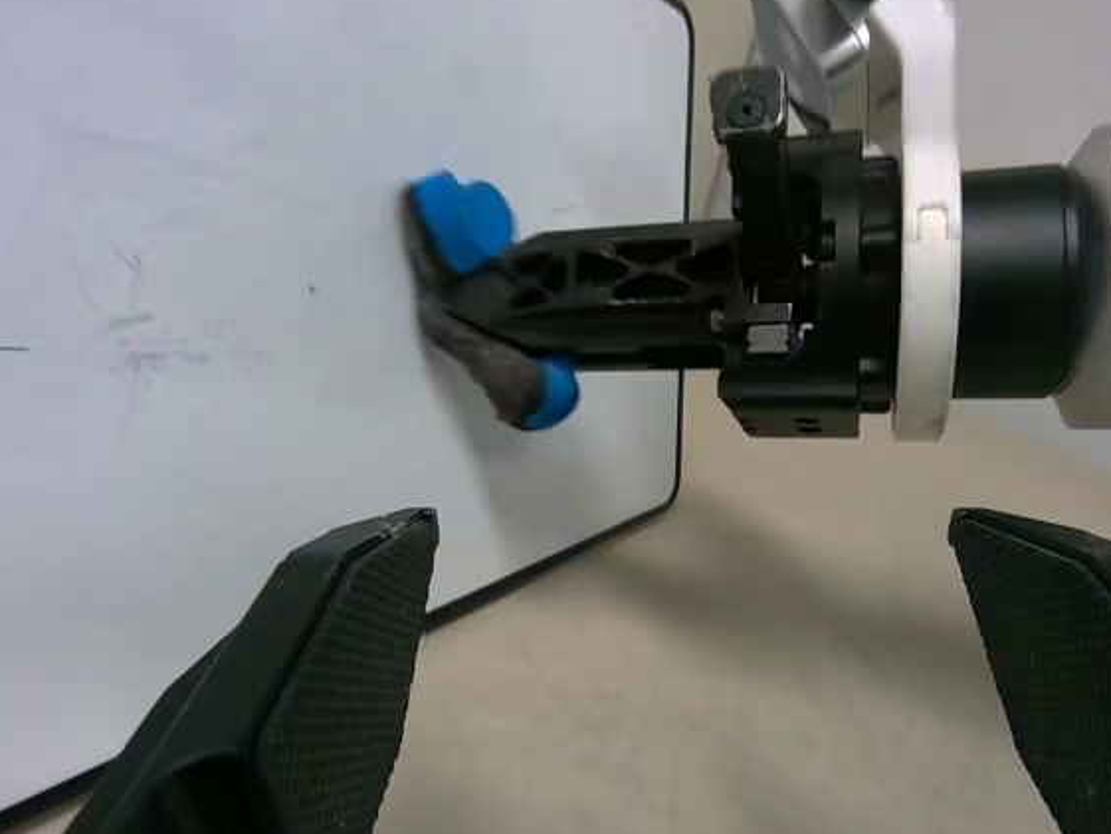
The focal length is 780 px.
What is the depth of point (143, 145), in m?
0.14
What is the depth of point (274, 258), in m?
0.16
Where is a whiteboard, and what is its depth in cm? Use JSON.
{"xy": [212, 387], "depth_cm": 15.8}
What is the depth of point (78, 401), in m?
0.14
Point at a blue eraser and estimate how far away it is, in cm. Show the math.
Location: (468, 218)
Edge pixels: (446, 173), (489, 258)
Size in the image = √((489 − 446)² + (258 − 173)²) = 95 px
Actual size ≈ 2.3 cm
Depth = focal length × actual size ÷ size in the image = 780 × 2.3 ÷ 95 = 18.9 cm
